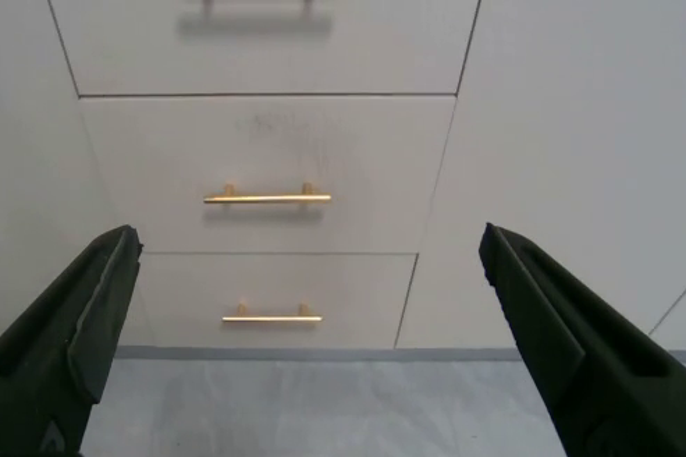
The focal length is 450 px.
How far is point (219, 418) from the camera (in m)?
0.756
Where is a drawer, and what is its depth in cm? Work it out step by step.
Pixel: (146, 46)
Edges: (66, 47), (465, 47)
Apparent size = 465 − 66 = 399 px
Physical size ≈ 37.5 cm
Distance = focal length × physical size / apparent size = 450 × 37.5 / 399 = 42.3 cm
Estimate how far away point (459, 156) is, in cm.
49.1
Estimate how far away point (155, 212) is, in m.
0.560
